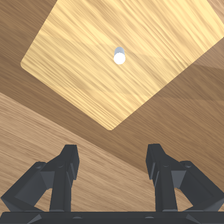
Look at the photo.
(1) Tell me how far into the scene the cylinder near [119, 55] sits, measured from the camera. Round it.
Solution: 35 cm.
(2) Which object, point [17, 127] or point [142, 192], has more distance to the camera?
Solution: Point [142, 192].
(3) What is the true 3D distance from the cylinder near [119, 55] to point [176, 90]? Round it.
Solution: 22 cm.
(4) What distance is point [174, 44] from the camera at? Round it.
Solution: 40 cm.
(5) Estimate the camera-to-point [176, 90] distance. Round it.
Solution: 47 cm.
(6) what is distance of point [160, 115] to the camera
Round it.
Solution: 52 cm.
